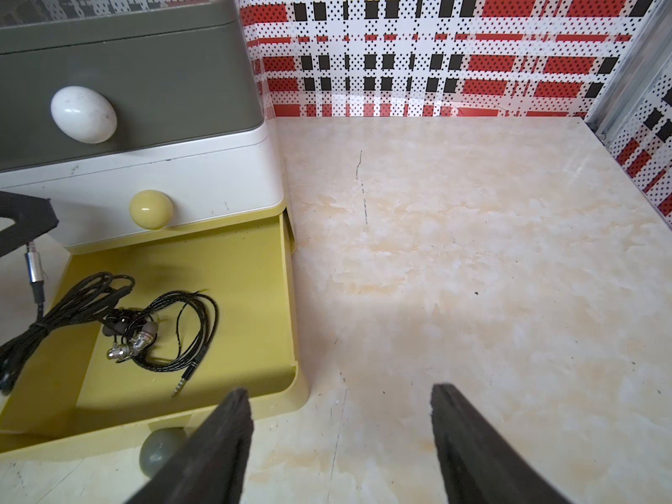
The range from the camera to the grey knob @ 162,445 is 18.7 cm.
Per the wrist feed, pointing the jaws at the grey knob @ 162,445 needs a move down.
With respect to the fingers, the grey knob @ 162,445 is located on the left.
